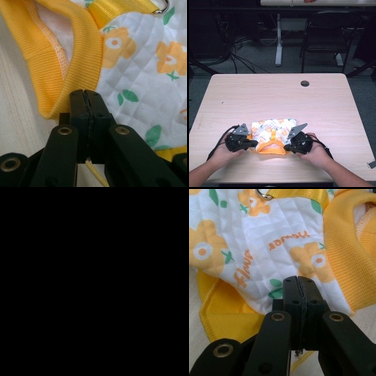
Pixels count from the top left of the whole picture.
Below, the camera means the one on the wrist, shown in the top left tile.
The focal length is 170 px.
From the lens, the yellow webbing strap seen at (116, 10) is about 14.0 cm away.
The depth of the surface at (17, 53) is 14.4 cm.
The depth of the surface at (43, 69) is 10.8 cm.
